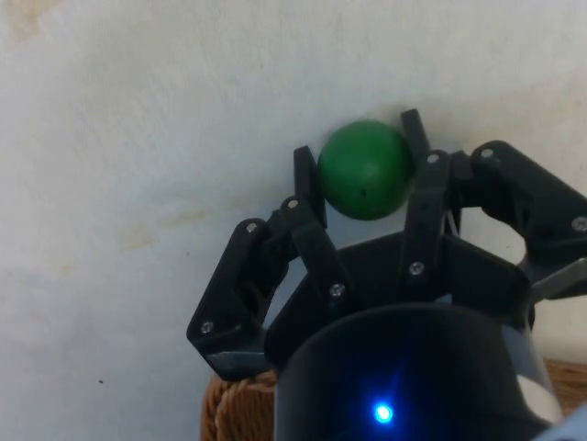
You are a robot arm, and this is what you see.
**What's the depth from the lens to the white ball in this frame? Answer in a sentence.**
This photo doesn't show any white ball.

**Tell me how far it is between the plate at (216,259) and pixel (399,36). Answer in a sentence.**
I can't answer that: there isn't a plate in the photo.

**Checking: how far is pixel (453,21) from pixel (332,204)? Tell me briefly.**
8.9 cm or so.

